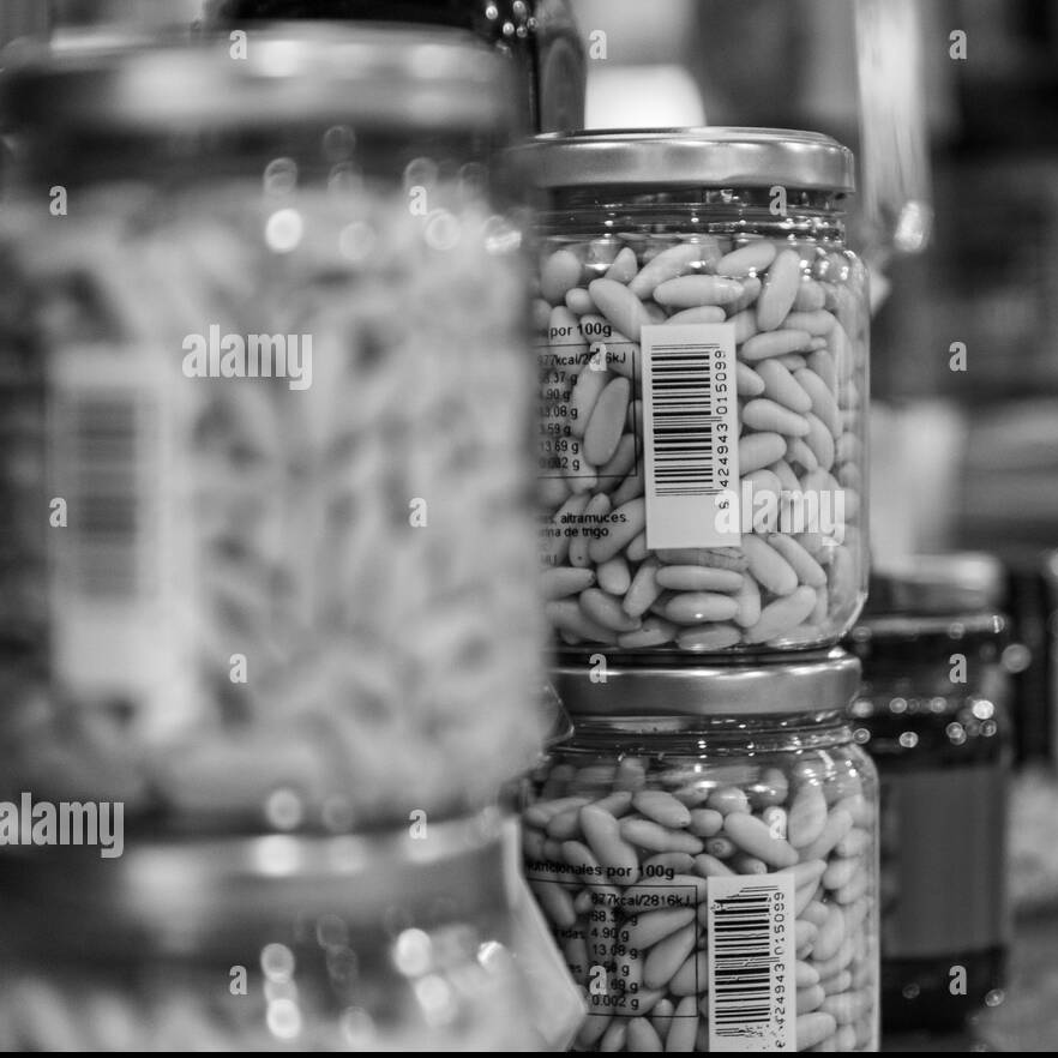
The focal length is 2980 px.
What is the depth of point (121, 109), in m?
0.451
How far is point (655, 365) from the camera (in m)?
0.552
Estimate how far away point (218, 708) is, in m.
0.452
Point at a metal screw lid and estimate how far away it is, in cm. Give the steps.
Pixel: (691, 158)
Opposite edges: (526, 156), (853, 158)
Span in the image = sqrt((853 - 526)^2 + (158 - 156)^2) = 327 px
Real span: about 6.1 cm
Depth = focal length * real span / span in the image = 2980 * 6.1 / 327 = 55.6 cm
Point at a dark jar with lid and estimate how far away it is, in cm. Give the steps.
Pixel: (937, 780)
Opposite edges: (933, 560), (947, 1028)
Span in the image = sqrt((947 - 933)^2 + (1028 - 560)^2) = 468 px
Real span: about 10.7 cm
Depth = focal length * real span / span in the image = 2980 * 10.7 / 468 = 68.1 cm
